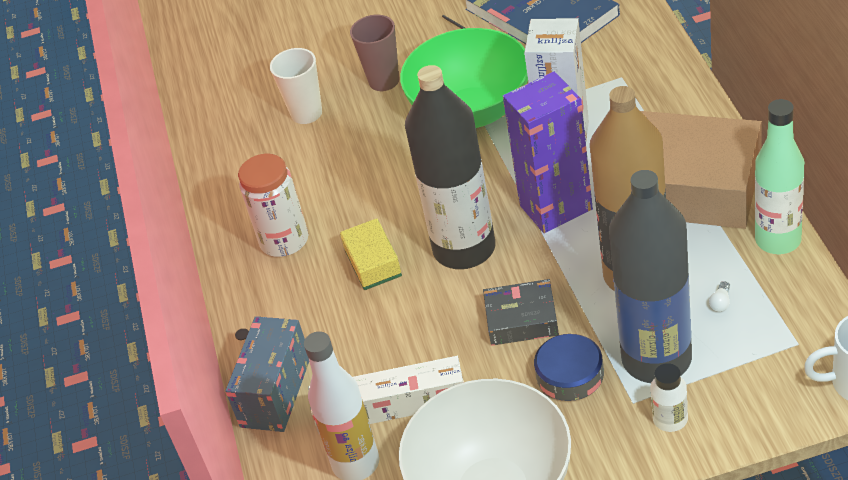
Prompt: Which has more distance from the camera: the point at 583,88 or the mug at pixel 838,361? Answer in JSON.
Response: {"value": "point at 583,88"}

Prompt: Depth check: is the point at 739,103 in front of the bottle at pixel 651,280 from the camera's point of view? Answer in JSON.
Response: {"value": false}

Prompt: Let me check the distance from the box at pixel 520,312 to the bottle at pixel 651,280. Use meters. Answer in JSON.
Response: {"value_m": 0.26}

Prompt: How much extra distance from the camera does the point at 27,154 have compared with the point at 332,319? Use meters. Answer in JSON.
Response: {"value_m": 1.48}

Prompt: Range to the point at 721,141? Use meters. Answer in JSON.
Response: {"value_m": 2.04}

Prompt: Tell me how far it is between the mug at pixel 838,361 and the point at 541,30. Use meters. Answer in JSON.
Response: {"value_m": 0.61}

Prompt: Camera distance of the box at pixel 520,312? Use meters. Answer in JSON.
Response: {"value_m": 1.95}

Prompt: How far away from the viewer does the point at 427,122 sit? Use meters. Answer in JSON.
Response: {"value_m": 1.88}

